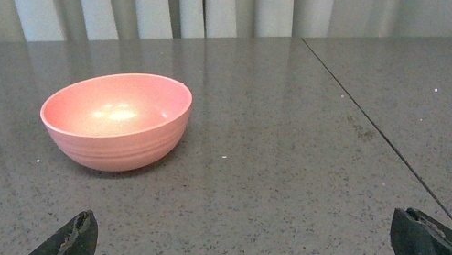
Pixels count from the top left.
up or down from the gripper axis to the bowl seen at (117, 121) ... Down.
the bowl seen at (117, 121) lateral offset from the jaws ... Left: 4.0 inches.
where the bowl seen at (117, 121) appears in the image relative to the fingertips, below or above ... Above.
